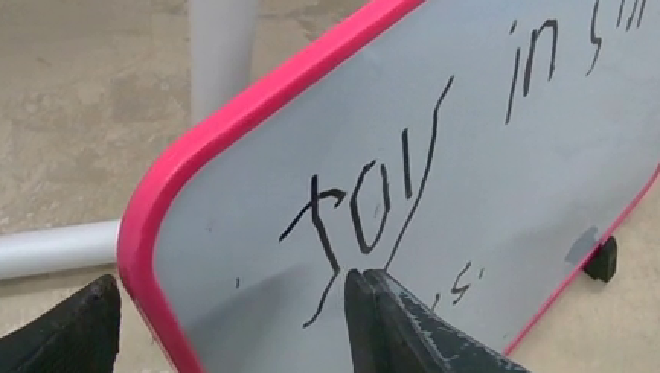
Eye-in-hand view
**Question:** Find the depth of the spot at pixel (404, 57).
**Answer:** 169 mm

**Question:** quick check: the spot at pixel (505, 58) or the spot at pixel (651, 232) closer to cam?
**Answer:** The spot at pixel (505, 58)

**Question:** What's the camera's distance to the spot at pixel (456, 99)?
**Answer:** 199 mm

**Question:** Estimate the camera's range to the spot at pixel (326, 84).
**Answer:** 150 mm

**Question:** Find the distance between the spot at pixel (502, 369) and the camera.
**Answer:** 96 mm

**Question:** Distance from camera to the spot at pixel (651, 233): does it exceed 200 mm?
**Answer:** Yes

